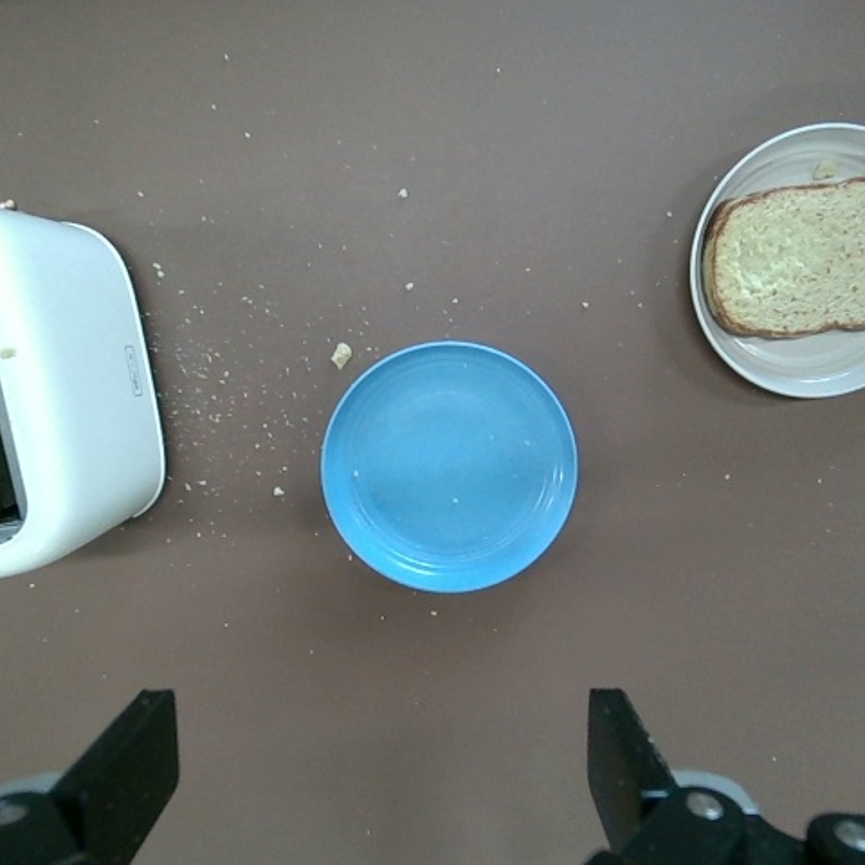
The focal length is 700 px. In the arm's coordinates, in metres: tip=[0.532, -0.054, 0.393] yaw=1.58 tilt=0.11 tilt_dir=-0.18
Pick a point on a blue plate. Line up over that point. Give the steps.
Blue plate: pixel (449, 446)
Going straight down, the gripper lands at: (426, 423)
Offset right in the image ≈ 0.018 m
Offset up in the image ≈ -0.018 m
Image right, in the arm's axes = (cos(yaw), sin(yaw)) = (cos(1.58), sin(1.58)) = (-0.009, 1.000)
Image up, in the arm's axes = (-sin(yaw), cos(yaw)) = (-1.000, -0.009)
Move = offset right · image right + offset up · image up = 0.018 · (-0.009, 1.000) + (-0.018) · (-1.000, -0.009) = (0.018, 0.018) m
Target = tip + move = (0.532, -0.054) + (0.018, 0.018) = (0.550, -0.036) m
Distance to move = √(0.018² + 0.018²) = 0.025 m
Already lined up (within 0.02 m)? 0.025 ≥ 0.02, so no
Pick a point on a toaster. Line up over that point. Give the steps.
Toaster: pixel (9, 305)
Going straight down, the gripper lands at: (426, 423)
Offset right in the image ≈ -0.227 m
Offset up in the image ≈ 0.098 m
Image right, in the arm's axes = (cos(yaw), sin(yaw)) = (cos(1.58), sin(1.58)) = (-0.009, 1.000)
Image up, in the arm's axes = (-sin(yaw), cos(yaw)) = (-1.000, -0.009)
Move = offset right · image right + offset up · image up = -0.227 · (-0.009, 1.000) + 0.098 · (-1.000, -0.009) = (-0.096, -0.228) m
Target = tip + move = (0.532, -0.054) + (-0.096, -0.228) = (0.436, -0.282) m
Distance to move = √((-0.096)² + (-0.228)²) = 0.247 m
Already lined up (within 0.02 m)? 0.247 ≥ 0.02, so no
